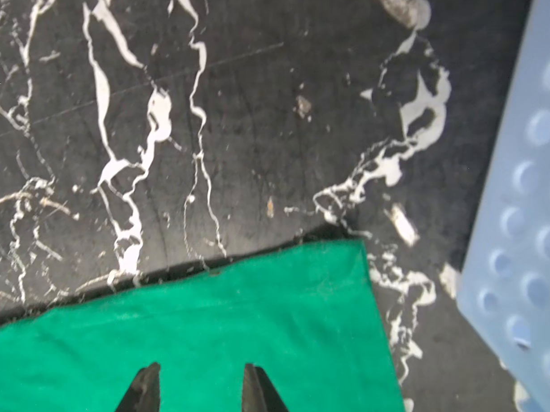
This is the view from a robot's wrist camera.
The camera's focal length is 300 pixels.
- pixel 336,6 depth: 122 millimetres
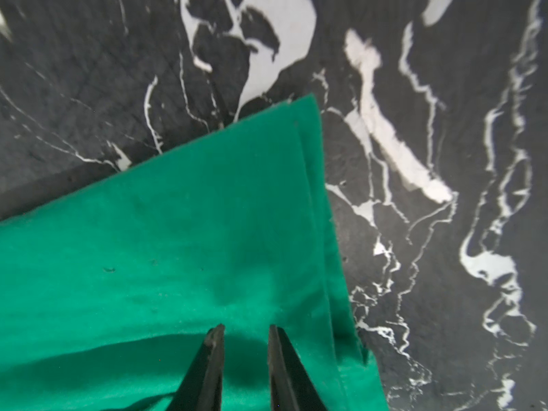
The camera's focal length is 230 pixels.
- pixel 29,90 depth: 69 millimetres
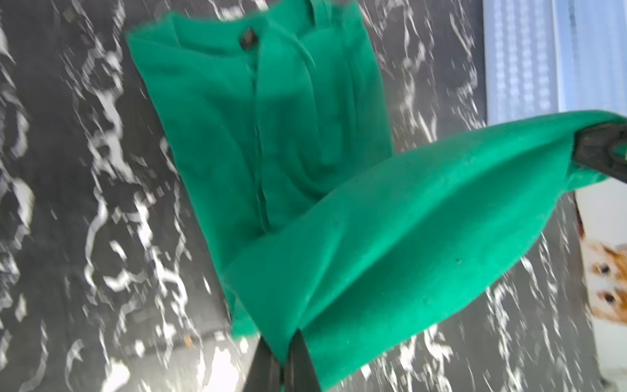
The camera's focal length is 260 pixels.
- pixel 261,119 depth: 225 millimetres
